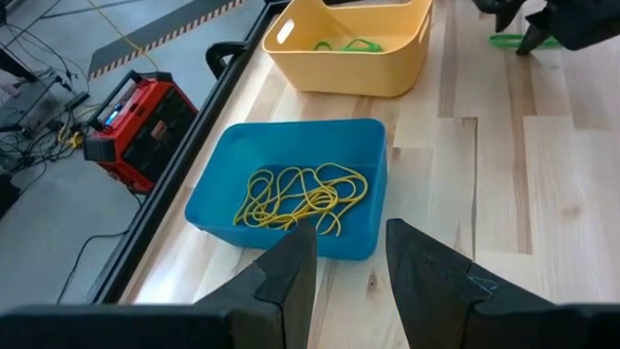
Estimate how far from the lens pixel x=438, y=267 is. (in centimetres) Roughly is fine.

7 cm or so.

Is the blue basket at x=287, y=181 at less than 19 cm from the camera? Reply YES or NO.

NO

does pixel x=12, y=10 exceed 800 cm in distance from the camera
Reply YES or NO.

NO

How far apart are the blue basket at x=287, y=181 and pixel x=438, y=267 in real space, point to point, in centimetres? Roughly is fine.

That's roughly 33 cm.

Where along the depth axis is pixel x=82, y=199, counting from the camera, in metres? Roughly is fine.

Depth: 1.95 m.

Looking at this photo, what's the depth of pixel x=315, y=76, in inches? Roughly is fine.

About 17 in.

